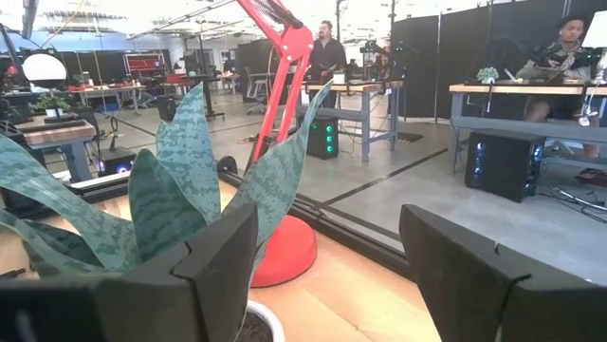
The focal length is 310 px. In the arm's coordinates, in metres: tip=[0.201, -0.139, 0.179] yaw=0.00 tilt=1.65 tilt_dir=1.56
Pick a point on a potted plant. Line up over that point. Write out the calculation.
Potted plant: at (174, 180)
Going straight down, the gripper lands: below the image
Error right in the image ~ -0.070 m
Error up in the image ~ 0.037 m
Image right, in the arm's axes = (cos(yaw), sin(yaw)) = (cos(0.00), sin(0.00)) = (1.000, 0.000)
Image up, in the arm's axes = (-sin(yaw), cos(yaw)) = (0.000, 1.000)
Move = error right * image right + error up * image up = -0.070 * (1.000, 0.000) + 0.037 * (0.000, 1.000) = (-0.070, 0.037) m
Goal = tip + move = (0.201, -0.139) + (-0.070, 0.037) = (0.131, -0.102) m
Distance to move = sqrt((-0.070)**2 + 0.037**2) = 0.079 m
Lined up already (within 0.02 m)? 0.079 >= 0.02, so no
